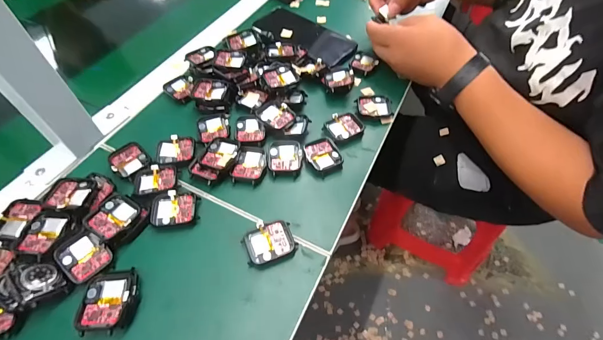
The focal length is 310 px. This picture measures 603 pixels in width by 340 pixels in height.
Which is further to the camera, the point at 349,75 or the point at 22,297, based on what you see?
the point at 349,75

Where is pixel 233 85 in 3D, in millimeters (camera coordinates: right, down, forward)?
(-87, -109, 406)

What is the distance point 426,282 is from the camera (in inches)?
38.80

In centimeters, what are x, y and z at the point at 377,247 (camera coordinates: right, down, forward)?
(26.0, 26.4, 107.1)

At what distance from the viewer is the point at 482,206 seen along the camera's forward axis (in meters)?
0.560

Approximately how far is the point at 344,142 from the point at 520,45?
0.897 feet

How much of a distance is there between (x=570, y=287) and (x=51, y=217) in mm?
1310

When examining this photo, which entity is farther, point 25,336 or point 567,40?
point 567,40

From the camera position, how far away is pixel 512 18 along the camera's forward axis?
456 mm

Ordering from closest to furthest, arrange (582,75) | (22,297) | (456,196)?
1. (22,297)
2. (582,75)
3. (456,196)

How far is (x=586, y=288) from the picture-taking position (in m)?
0.961

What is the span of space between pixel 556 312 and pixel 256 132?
3.598ft

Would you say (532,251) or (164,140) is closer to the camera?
(164,140)

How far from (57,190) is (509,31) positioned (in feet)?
1.936

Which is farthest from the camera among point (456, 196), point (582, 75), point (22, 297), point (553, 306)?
point (553, 306)

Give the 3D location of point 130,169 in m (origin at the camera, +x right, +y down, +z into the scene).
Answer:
(-0.186, 0.000, 0.343)

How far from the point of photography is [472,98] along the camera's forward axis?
1.271 ft

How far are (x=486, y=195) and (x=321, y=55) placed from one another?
36.8 centimetres

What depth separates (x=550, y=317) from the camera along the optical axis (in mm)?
932

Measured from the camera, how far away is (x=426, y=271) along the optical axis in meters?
1.003

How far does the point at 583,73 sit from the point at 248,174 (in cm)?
36.2

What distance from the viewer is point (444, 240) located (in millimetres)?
1063

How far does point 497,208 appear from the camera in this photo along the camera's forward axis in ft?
1.803
